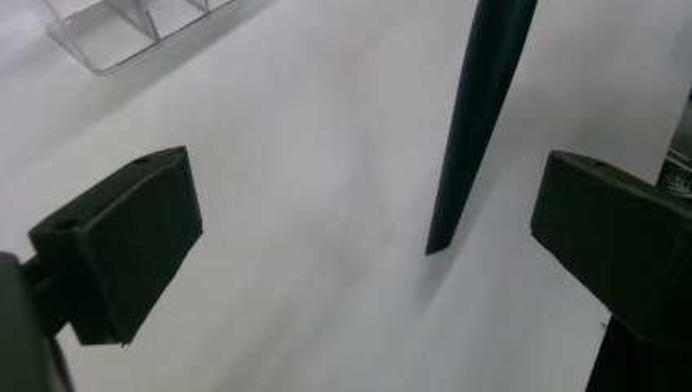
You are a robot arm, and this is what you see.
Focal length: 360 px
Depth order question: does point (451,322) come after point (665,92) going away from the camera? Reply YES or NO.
NO.

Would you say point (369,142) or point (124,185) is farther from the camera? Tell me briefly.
Point (369,142) sits farther back.

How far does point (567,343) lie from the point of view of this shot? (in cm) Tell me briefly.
That's 17.4 cm.

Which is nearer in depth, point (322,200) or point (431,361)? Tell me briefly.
Going with point (431,361).

